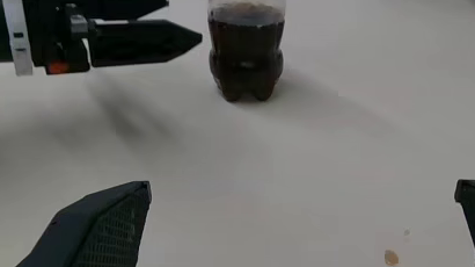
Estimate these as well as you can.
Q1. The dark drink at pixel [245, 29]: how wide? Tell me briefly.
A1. For the dark drink at pixel [245, 29], the width is 55 millimeters.

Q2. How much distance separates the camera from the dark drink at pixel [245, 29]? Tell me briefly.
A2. From the viewpoint of this photo, the dark drink at pixel [245, 29] is 330 millimeters away.

